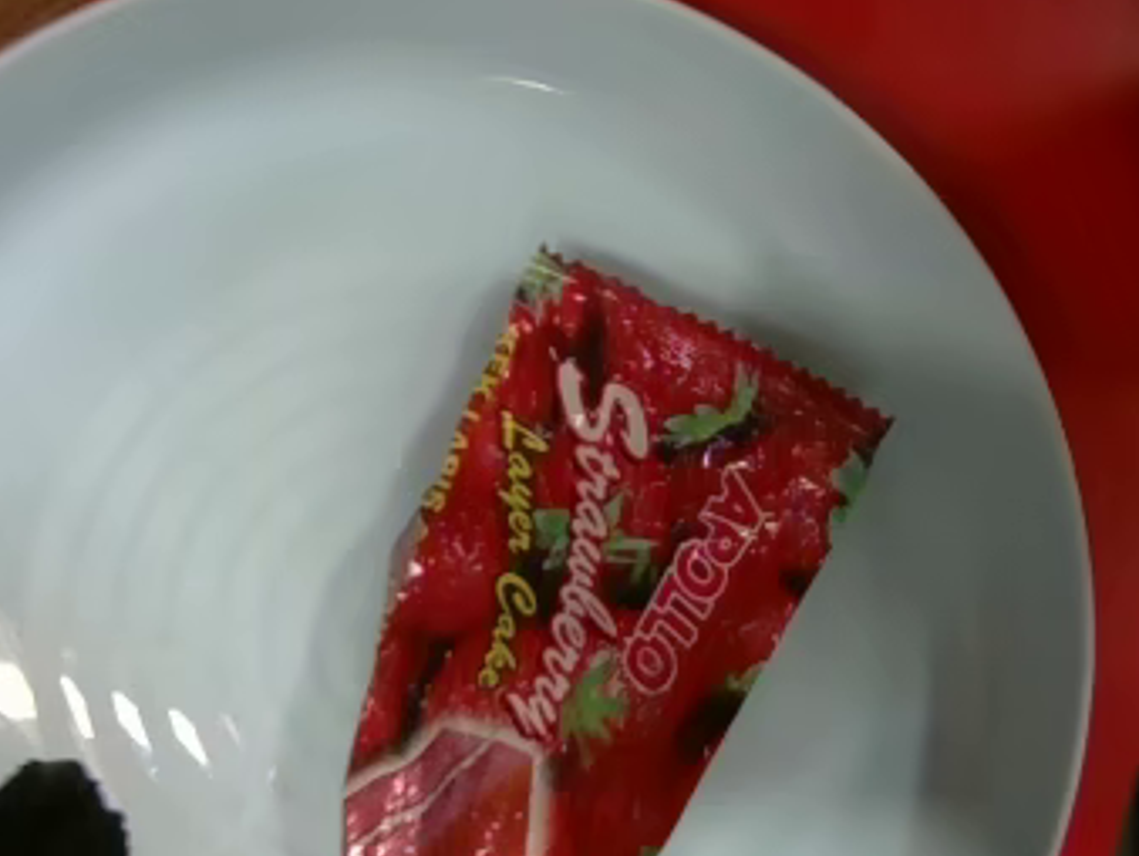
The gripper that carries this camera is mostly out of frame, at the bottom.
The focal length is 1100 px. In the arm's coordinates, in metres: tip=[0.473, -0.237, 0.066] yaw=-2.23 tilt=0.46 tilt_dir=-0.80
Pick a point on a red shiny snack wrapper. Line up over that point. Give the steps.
Red shiny snack wrapper: pixel (635, 507)
Going straight down, the gripper lands at: (584, 675)
Error right in the image ~ 0.007 m
Error up in the image ~ 0.023 m
Image right, in the arm's axes = (cos(yaw), sin(yaw)) = (cos(-2.23), sin(-2.23)) = (-0.612, -0.790)
Image up, in the arm's axes = (-sin(yaw), cos(yaw)) = (0.790, -0.612)
Move = error right * image right + error up * image up = 0.007 * (-0.612, -0.790) + 0.023 * (0.790, -0.612) = (0.014, -0.020) m
Goal = tip + move = (0.473, -0.237) + (0.014, -0.020) = (0.487, -0.257) m
Length of the move = sqrt(0.014**2 + (-0.020)**2) = 0.024 m
Already lined up (within 0.02 m)? 0.024 >= 0.02, so no
